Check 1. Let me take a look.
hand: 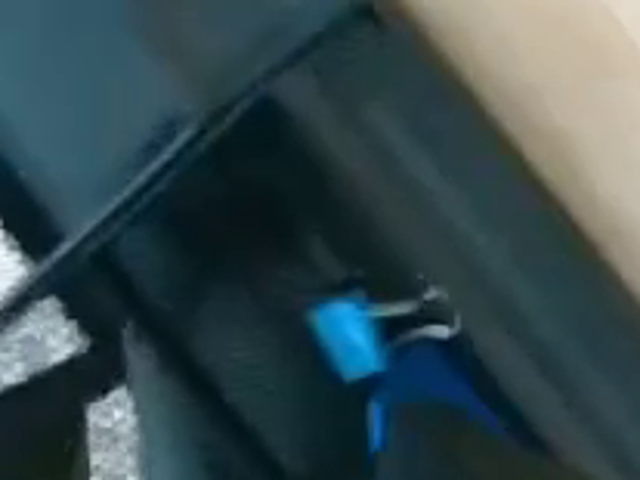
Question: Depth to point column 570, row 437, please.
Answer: About 0.171 meters

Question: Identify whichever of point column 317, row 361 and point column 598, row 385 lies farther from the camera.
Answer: Point column 317, row 361

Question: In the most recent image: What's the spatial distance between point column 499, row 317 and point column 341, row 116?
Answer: About 0.041 meters

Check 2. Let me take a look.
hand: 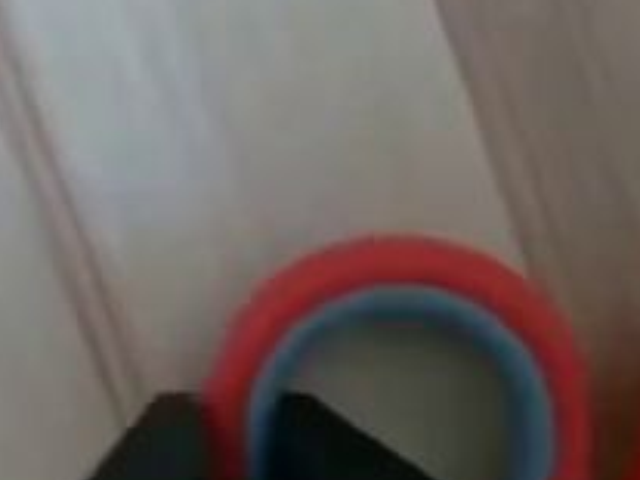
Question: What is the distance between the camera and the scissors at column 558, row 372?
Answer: About 0.102 meters

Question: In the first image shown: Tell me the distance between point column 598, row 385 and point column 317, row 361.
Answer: About 0.051 meters

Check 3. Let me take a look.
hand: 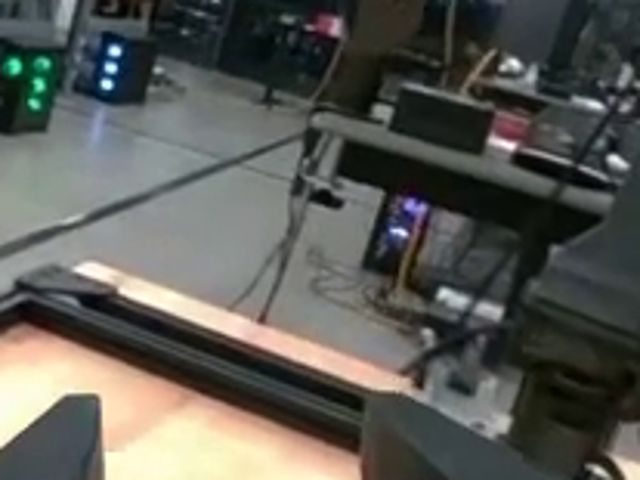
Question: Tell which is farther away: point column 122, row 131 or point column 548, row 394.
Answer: Point column 122, row 131

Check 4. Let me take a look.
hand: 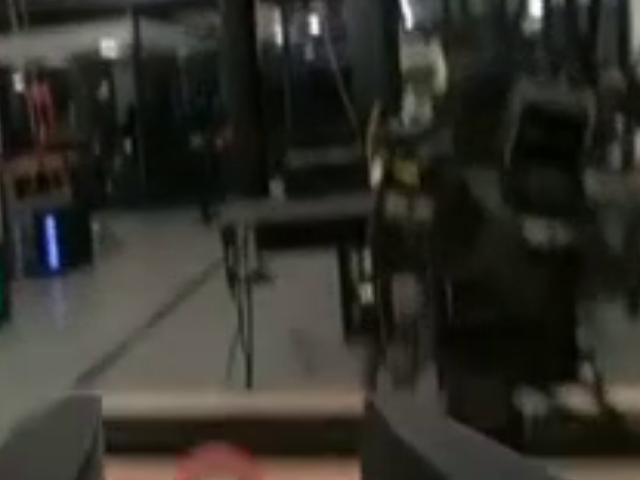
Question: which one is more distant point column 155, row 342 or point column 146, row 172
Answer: Point column 146, row 172

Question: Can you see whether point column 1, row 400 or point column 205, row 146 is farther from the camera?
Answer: Point column 205, row 146

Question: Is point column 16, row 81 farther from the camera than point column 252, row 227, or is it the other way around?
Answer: Point column 16, row 81

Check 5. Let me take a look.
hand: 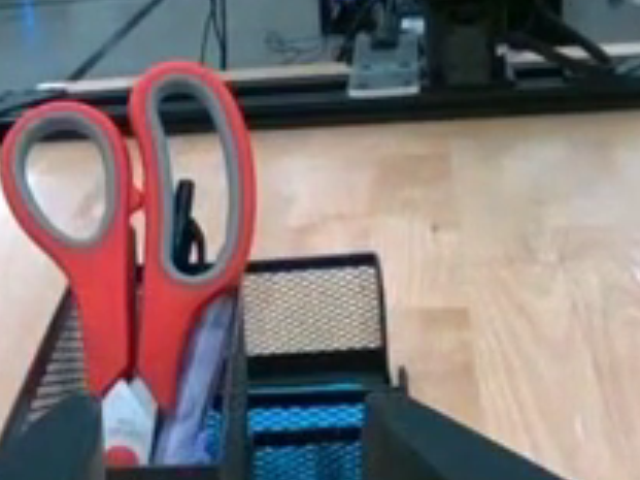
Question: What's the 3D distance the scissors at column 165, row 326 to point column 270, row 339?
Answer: About 0.170 meters

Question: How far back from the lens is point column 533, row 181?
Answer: About 0.620 meters

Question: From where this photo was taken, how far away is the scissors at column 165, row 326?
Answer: About 0.275 meters

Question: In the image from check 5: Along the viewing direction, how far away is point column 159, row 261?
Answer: About 0.279 meters

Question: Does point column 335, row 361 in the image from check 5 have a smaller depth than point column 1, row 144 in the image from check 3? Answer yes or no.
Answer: Yes

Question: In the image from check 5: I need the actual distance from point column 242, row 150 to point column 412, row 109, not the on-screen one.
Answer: About 0.454 meters

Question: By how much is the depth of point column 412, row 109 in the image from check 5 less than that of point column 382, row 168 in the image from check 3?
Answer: 0.433 meters

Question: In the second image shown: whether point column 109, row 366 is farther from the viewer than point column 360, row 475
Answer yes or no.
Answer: Yes

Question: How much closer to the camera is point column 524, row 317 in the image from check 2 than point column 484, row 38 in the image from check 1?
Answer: 0.048 meters

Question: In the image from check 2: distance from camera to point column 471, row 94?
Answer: About 0.104 meters

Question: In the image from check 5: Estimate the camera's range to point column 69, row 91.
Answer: About 0.837 meters

